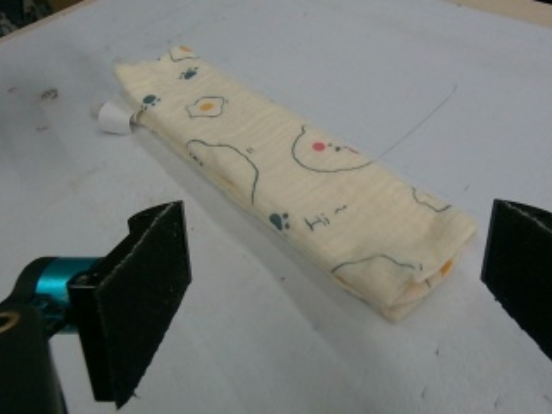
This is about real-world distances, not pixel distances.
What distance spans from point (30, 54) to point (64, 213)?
283 mm

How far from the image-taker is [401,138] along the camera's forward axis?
24.9 centimetres

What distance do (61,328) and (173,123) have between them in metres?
0.214

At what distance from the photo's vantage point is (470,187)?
0.702 ft

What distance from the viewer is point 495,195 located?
8.16 inches

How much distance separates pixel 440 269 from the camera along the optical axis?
6.89 inches

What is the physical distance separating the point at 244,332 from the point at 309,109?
0.173 meters

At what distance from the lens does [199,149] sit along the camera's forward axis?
241 millimetres

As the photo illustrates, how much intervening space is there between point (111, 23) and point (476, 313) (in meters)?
0.485

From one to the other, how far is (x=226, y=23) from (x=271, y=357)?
353 mm

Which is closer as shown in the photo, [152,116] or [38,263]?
[38,263]

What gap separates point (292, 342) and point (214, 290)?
0.051 metres

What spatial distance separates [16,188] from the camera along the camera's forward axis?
0.949 ft

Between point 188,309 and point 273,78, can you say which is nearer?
point 188,309

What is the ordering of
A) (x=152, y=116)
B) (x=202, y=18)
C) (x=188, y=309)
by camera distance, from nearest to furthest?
(x=188, y=309) < (x=152, y=116) < (x=202, y=18)

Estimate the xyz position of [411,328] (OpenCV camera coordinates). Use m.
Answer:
(0.063, 0.057, 0.171)

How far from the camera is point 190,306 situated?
200 mm

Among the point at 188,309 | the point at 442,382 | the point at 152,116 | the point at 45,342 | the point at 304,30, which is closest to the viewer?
the point at 45,342

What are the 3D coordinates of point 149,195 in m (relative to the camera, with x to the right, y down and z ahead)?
(-0.085, -0.008, 0.258)

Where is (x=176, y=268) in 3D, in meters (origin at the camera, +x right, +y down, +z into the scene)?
(-0.025, 0.016, 0.097)

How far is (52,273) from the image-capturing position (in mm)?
75

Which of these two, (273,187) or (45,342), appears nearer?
(45,342)

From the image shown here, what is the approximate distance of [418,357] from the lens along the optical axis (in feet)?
0.535
